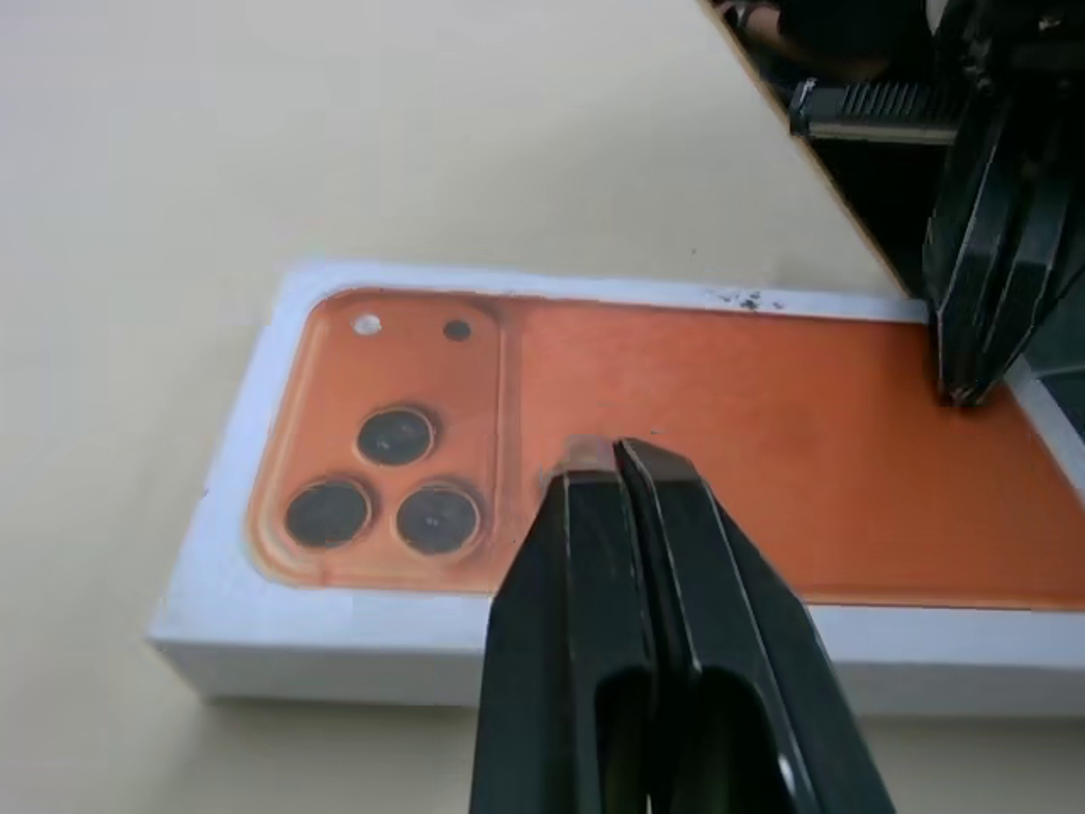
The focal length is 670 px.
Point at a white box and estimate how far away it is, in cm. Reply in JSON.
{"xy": [243, 635], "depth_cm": 9.7}
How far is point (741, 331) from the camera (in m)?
0.143
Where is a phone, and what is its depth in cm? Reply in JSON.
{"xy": [434, 407], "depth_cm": 12.8}
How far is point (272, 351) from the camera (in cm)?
13.2
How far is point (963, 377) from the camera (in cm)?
13.7
